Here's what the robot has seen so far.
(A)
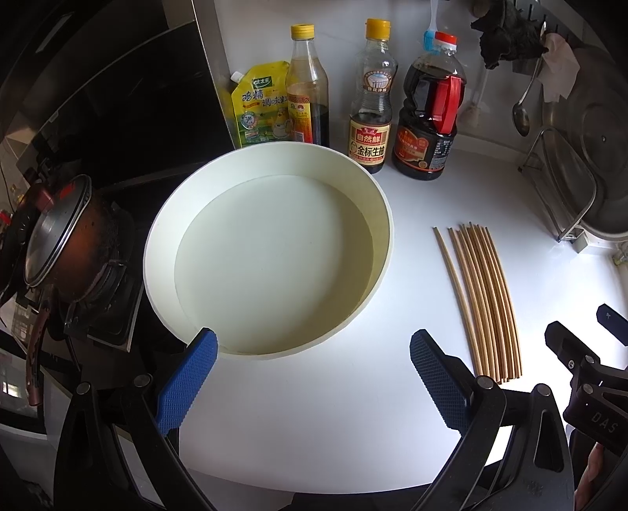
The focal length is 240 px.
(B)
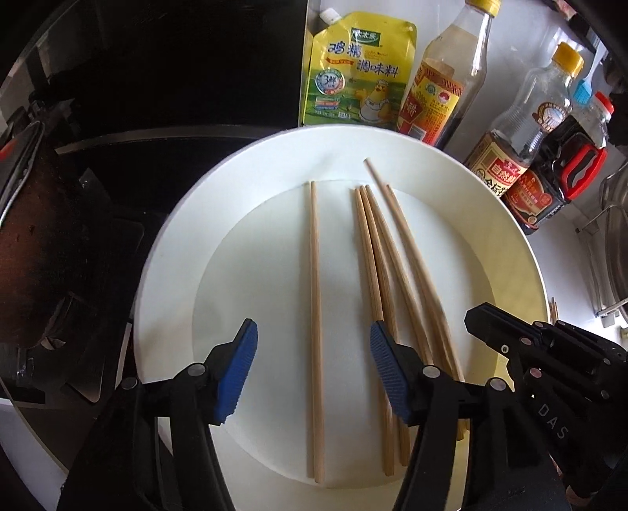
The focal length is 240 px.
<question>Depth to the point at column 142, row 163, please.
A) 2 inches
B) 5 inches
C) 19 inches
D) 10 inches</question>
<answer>D</answer>
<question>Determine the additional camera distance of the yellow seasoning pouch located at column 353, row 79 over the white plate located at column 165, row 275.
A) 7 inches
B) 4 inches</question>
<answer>B</answer>
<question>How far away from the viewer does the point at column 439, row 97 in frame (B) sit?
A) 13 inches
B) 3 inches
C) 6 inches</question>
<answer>C</answer>
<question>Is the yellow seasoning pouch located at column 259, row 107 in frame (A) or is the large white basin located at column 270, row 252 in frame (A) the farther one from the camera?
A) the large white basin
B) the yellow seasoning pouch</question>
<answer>B</answer>
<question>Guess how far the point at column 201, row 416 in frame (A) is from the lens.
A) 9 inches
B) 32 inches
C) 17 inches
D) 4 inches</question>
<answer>A</answer>
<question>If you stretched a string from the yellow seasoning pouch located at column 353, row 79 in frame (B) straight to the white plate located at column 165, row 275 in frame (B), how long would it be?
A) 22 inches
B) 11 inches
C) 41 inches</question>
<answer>B</answer>
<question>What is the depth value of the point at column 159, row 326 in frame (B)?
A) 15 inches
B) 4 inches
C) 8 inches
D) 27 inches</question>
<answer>B</answer>
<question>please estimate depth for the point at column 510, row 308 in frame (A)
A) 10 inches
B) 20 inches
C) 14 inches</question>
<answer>A</answer>
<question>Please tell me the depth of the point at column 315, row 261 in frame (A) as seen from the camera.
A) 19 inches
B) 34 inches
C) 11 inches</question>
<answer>C</answer>
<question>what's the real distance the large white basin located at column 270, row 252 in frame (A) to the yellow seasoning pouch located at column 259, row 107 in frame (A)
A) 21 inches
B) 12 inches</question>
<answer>B</answer>
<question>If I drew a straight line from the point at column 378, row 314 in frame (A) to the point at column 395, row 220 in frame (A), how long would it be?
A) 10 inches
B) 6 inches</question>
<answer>B</answer>
